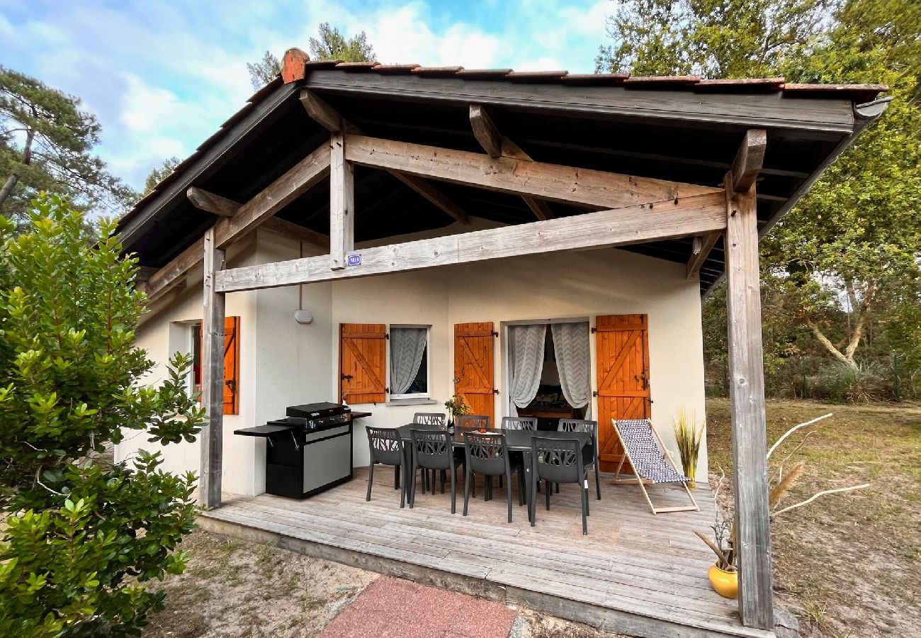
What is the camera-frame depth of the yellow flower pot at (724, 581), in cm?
249.6
